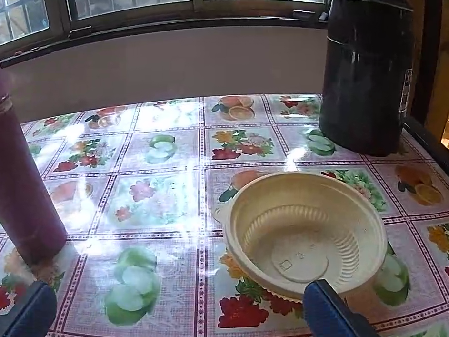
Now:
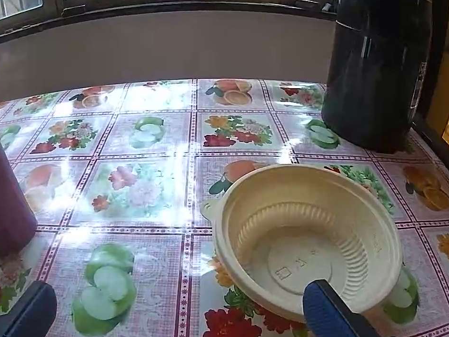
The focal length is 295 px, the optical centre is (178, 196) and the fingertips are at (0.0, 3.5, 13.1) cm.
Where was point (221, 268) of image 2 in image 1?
[232, 263]
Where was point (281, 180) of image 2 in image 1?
[281, 187]
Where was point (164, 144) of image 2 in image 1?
[177, 159]
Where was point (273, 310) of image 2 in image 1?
[278, 293]
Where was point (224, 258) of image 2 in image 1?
[234, 254]
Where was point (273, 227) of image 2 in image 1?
[275, 227]
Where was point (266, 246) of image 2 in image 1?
[270, 243]
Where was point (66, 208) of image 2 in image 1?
[93, 218]
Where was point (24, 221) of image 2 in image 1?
[56, 231]
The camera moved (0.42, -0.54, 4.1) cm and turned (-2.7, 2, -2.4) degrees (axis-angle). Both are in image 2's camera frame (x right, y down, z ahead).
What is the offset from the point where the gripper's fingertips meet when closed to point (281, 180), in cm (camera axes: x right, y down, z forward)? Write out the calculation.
Same point in image 1: (281, 187)
Lens distortion: too large to triangulate
Depth by eye ~ 24.0 cm
Right of the camera ~ 8.8 cm
Down from the camera ~ -1.4 cm
Offset = (right, down, depth) - fingertips = (8.8, -1.4, 24.0) - (0.0, 3.5, 13.1) = (8.8, -4.9, 10.9) cm
If I closed now, would that point be between the fingertips? no
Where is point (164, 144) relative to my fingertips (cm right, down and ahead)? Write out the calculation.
Same point in image 1: (177, 159)
Lens distortion: small
Corrected for the turn = (177, 159) rotated by (2.7, -2, 2.4) degrees = (169, 145)
Parallax in x = 169 - 164 = 5 px, too small to triangulate
Depth by eye ~ 36.8 cm
Right of the camera = (x - centre x) * depth / focal length = (164 - 178) * 36.8 / 295 = -1.7 cm
Down from the camera = (y - centre y) * depth / focal length = (144 - 196) * 36.8 / 295 = -6.5 cm
Offset = (right, down, depth) - fingertips = (-1.7, -6.5, 36.8) - (0.0, 3.5, 13.1) = (-1.7, -10.0, 23.7) cm
If I closed now, would that point be between the fingertips? no
